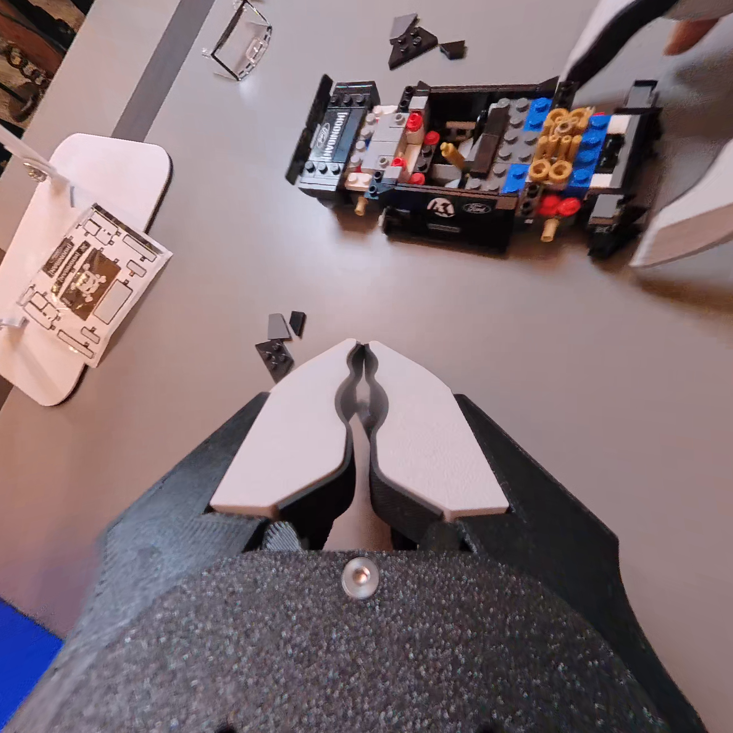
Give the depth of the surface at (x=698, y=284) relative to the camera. The surface at (x=698, y=284) sits about 12.8 centimeters away.
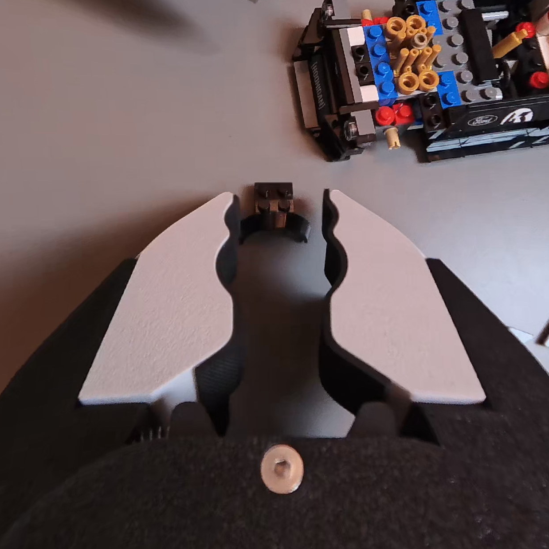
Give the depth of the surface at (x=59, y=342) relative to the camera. The surface at (x=59, y=342) sits about 7.6 centimeters away.
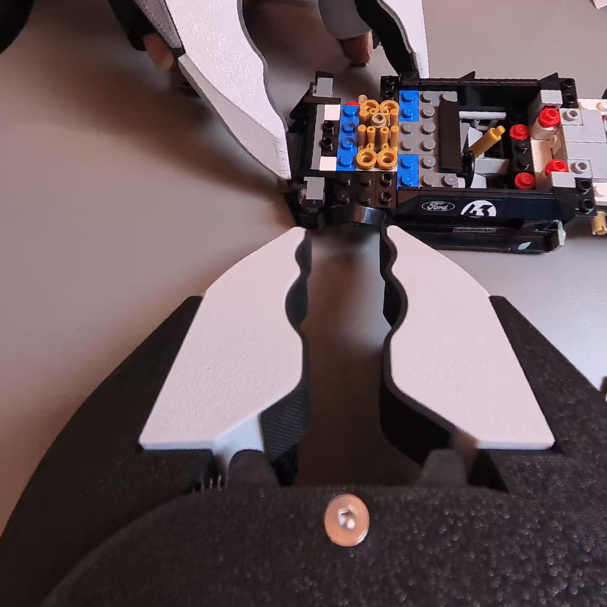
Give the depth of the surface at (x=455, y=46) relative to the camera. The surface at (x=455, y=46) sits about 17.4 centimeters away.
